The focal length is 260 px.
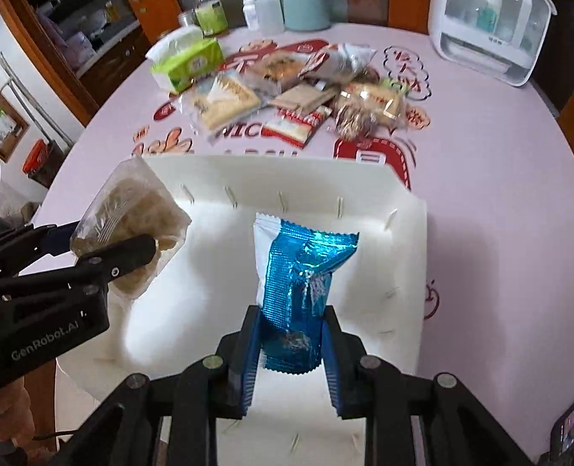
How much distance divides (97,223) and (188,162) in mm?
136

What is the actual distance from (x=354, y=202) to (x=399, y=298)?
10.2cm

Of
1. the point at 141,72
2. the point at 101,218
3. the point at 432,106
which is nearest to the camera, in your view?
the point at 101,218

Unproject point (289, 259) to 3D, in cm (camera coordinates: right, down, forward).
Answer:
(0.1, 1.1, 11.0)

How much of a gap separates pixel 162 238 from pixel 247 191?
0.430 ft

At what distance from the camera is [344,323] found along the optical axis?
226 millimetres

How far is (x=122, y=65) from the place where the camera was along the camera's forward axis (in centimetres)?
112.1

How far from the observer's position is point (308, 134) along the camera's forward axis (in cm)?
32.2

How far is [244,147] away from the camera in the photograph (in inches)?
13.37

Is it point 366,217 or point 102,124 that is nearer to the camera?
point 366,217

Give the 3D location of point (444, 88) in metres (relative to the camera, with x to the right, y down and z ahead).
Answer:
(0.287, -0.271, 0.354)

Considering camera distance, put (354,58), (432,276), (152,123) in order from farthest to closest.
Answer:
(152,123) > (354,58) > (432,276)

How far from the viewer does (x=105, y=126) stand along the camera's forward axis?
1.513 feet

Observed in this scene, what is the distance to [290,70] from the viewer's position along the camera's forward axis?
0.354 meters

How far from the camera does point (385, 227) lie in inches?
10.04

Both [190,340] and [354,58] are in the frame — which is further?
[354,58]

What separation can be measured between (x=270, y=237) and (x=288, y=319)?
0.038 metres

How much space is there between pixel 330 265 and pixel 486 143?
37.7cm

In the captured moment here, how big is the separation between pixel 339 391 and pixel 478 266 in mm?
255

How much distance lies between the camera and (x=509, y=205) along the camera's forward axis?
248mm

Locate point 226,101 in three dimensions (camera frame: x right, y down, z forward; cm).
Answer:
(-9.4, -20.4, 35.6)

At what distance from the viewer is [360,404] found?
0.060 metres

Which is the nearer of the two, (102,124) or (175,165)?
(175,165)
